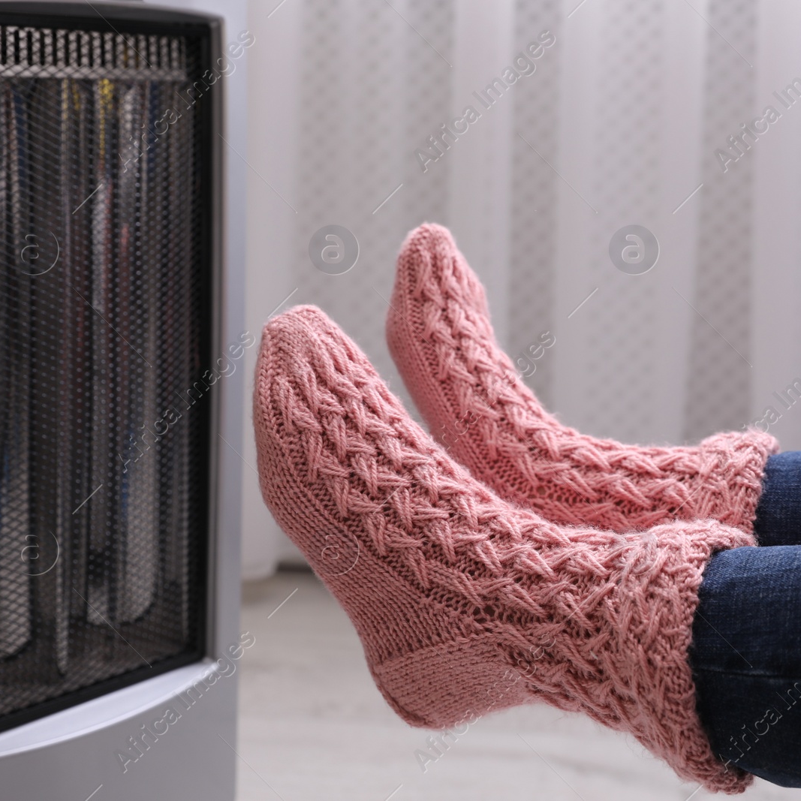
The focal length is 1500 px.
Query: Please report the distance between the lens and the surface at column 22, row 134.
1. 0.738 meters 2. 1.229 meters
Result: 1
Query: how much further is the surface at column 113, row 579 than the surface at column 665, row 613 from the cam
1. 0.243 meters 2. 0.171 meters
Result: 2
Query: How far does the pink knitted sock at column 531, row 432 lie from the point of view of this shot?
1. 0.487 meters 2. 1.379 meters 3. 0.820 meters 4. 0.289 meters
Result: 3
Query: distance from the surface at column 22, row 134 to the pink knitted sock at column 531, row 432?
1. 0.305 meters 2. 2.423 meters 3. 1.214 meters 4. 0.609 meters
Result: 1
